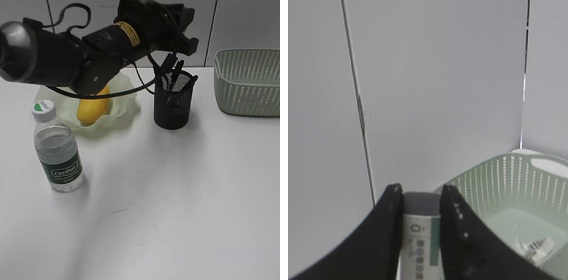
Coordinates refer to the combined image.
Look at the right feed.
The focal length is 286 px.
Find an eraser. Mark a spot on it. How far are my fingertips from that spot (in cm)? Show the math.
Where the fingertips would meet: pixel (420, 214), depth ≈ 12.0 cm
Eraser: pixel (421, 245), depth ≈ 10.2 cm
Ahead = object depth − fingertip depth = 10.2 − 12.0 = -1.8 cm
Right of the fingertips ≈ 0.0 cm
Down from the fingertips ≈ 0.6 cm
Straight-line distance = √(ahead² + right² + down²) = √((-1.8)² + 0.0² + 0.6²) = 1.9 cm
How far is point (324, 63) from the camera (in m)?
0.299
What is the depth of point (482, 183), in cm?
42.6
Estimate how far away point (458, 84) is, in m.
0.455
